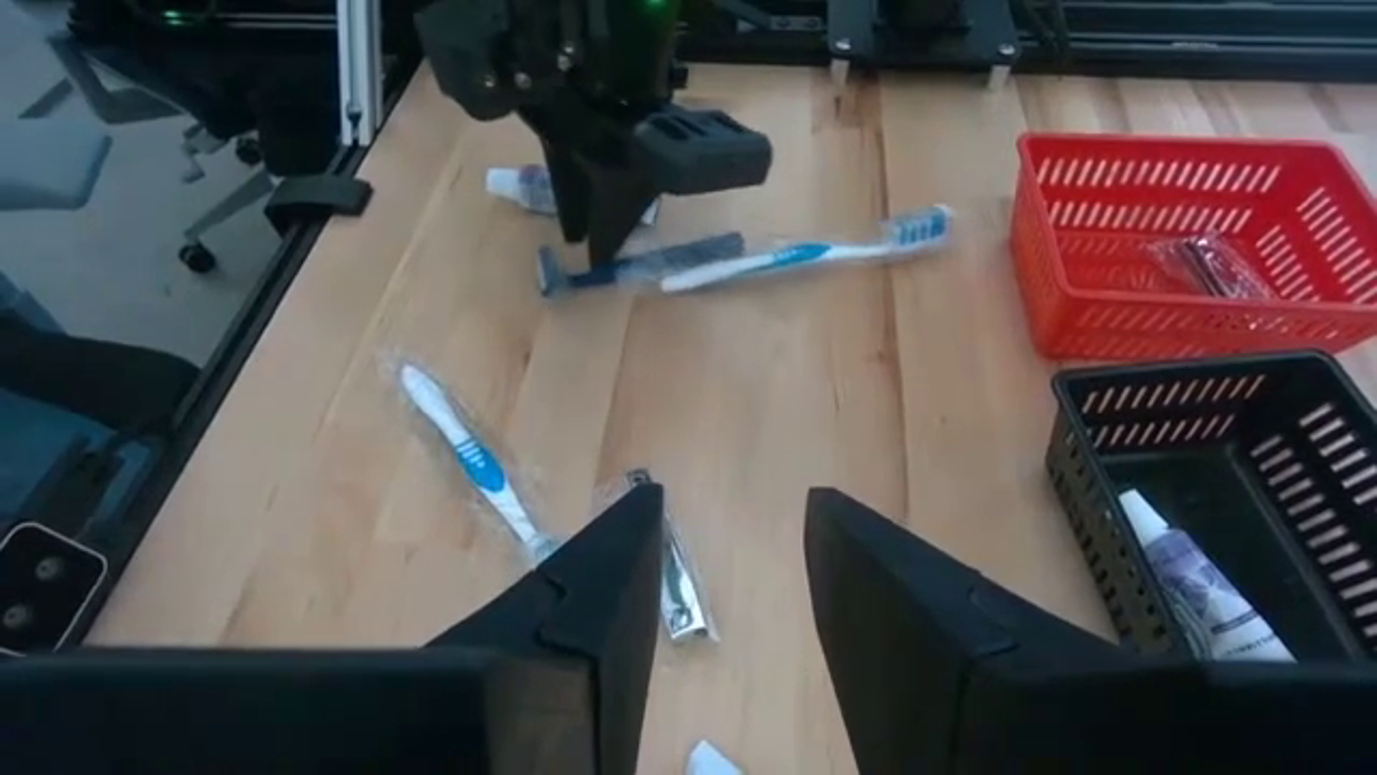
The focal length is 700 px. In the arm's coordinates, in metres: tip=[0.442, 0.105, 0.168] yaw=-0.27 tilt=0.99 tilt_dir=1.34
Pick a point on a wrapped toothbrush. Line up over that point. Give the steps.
Wrapped toothbrush: at (463, 455)
Going straight down, the gripper lands at: (737, 734)
Error right in the image ≈ -0.118 m
Error up in the image ≈ 0.112 m
Image right, in the arm's axes = (cos(yaw), sin(yaw)) = (cos(-0.27), sin(-0.27)) = (0.964, -0.267)
Image up, in the arm's axes = (-sin(yaw), cos(yaw)) = (0.267, 0.964)
Move = error right × image right + error up × image up = -0.118 × (0.964, -0.267) + 0.112 × (0.267, 0.964) = (-0.084, 0.139) m
Target = tip + move = (0.442, 0.105) + (-0.084, 0.139) = (0.358, 0.244) m
Length of the move = √((-0.084)² + 0.139²) = 0.162 m
Lined up to begin with (within 0.02 m)? 0.162 ≥ 0.02, so no
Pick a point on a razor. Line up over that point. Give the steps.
Razor: at (577, 268)
Going straight down, the gripper lands at: (737, 734)
Error right in the image ≈ -0.079 m
Error up in the image ≈ 0.234 m
Image right, in the arm's axes = (cos(yaw), sin(yaw)) = (cos(-0.27), sin(-0.27)) = (0.964, -0.267)
Image up, in the arm's axes = (-sin(yaw), cos(yaw)) = (0.267, 0.964)
Move = error right × image right + error up × image up = -0.079 × (0.964, -0.267) + 0.234 × (0.267, 0.964) = (-0.014, 0.247) m
Target = tip + move = (0.442, 0.105) + (-0.014, 0.247) = (0.428, 0.352) m
Length of the move = √((-0.014)² + 0.247²) = 0.247 m
Lined up to begin with (within 0.02 m)? 0.247 ≥ 0.02, so no
